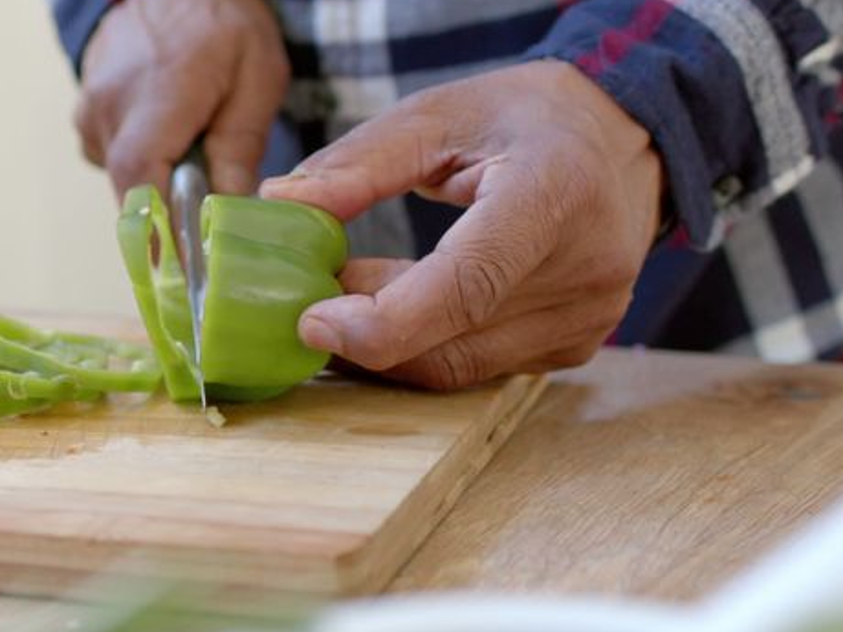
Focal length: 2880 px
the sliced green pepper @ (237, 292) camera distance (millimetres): 901
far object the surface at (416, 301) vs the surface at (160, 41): surface at (160, 41)
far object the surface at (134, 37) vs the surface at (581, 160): surface at (134, 37)
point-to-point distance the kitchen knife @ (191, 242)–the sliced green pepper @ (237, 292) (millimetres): 71
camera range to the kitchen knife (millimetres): 968
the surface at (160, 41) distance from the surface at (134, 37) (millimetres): 14
